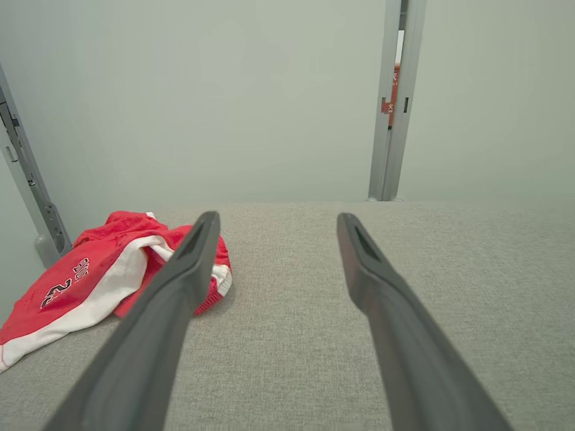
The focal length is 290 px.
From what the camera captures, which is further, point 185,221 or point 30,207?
point 30,207

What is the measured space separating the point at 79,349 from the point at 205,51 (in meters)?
0.651

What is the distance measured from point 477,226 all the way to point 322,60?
481mm

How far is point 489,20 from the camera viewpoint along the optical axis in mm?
616

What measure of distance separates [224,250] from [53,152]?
0.815 meters

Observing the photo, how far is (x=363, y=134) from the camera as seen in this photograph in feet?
2.420

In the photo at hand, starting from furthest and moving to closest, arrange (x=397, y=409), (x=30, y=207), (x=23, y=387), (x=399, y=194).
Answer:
(x=399, y=194)
(x=30, y=207)
(x=23, y=387)
(x=397, y=409)

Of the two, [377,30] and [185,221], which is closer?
[185,221]

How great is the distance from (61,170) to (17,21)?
1.278 feet

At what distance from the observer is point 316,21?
0.625 m

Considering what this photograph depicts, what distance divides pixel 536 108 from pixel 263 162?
0.664 metres

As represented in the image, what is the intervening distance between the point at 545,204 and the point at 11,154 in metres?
1.024

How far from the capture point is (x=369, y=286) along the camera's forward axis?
8.2 centimetres

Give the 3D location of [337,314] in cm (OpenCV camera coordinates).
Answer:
(4.7, 9.3, 27.9)

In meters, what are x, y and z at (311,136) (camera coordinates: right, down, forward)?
(0.060, -0.201, 0.743)

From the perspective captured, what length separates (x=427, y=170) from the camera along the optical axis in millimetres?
778

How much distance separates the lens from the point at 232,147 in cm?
76.3

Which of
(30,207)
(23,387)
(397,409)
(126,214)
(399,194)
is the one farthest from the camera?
(399,194)

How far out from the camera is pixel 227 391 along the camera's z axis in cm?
22.1

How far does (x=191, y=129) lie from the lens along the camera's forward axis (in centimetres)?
74.3

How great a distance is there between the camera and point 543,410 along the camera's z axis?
206mm

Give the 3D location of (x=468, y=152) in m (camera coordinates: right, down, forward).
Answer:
(0.453, -0.158, 0.751)

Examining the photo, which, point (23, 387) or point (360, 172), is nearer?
point (23, 387)
